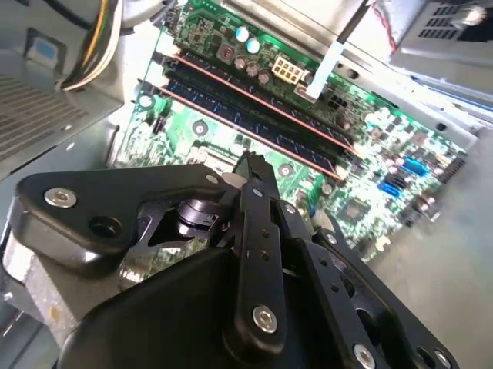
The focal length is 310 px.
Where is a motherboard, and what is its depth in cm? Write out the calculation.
Pixel: (351, 159)
Edge pixels: (146, 77), (440, 186)
Size in the image = √((440 - 146)² + (186 - 77)²) = 314 px
Real size ≈ 24.2 cm
Depth = focal length · real size / size in the image = 310 · 24.2 / 314 = 23.9 cm
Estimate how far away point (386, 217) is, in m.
0.266
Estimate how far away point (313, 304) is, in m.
0.077
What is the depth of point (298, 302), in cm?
8.1
